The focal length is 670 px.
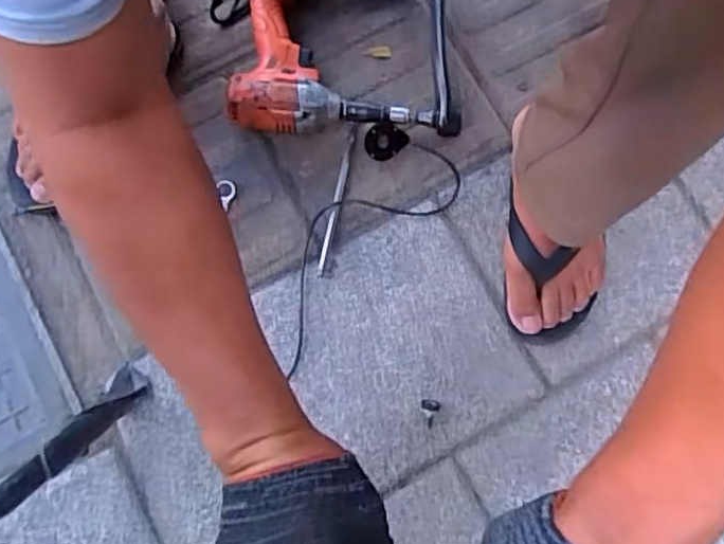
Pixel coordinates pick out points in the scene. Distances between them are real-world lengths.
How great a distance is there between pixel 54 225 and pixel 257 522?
1.632 feet

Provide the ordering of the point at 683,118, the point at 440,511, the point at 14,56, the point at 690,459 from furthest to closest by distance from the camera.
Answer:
1. the point at 440,511
2. the point at 683,118
3. the point at 14,56
4. the point at 690,459

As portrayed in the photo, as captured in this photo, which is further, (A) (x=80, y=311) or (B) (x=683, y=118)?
(A) (x=80, y=311)

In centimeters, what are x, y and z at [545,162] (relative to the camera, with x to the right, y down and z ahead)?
(17.3, -10.3, 61.8)

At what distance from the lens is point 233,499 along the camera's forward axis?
17.22 inches

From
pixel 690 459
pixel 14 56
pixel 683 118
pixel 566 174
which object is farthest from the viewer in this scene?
pixel 566 174

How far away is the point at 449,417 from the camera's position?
0.705m

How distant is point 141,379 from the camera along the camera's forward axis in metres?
0.730

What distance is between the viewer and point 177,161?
0.392 m

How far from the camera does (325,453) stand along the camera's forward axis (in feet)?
1.453

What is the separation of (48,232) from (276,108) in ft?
0.981

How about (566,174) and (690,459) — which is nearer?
(690,459)

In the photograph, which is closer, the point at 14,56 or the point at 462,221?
the point at 14,56

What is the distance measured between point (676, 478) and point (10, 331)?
0.703 m

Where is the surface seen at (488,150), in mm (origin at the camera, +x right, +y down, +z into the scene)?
(144, -138, 745)

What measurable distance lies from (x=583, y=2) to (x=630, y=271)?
1.069 feet

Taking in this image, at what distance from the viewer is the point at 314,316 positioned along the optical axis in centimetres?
72.8

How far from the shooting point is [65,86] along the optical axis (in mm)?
351

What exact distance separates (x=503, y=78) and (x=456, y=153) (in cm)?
11.0

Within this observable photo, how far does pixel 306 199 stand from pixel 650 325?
0.401 m

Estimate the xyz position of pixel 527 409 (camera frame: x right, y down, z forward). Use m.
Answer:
(0.175, 0.143, 0.708)

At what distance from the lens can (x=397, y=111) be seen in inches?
28.93

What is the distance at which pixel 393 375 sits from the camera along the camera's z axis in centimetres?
71.8
